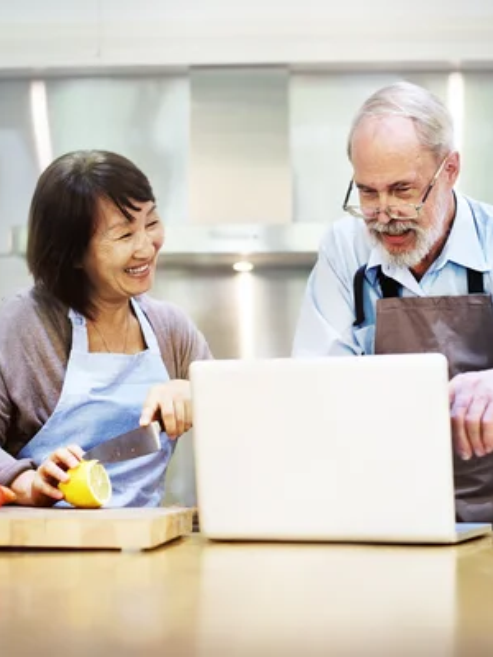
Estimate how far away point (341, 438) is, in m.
1.287
